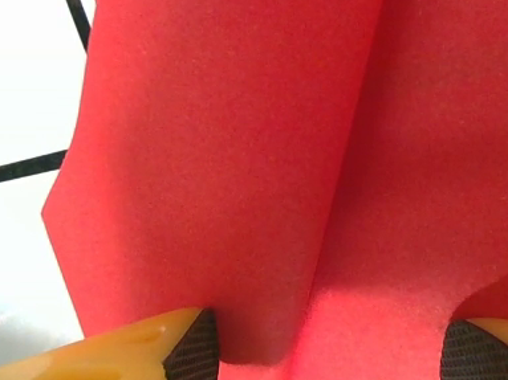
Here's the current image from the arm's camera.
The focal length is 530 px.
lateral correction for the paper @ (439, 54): right: 12 mm
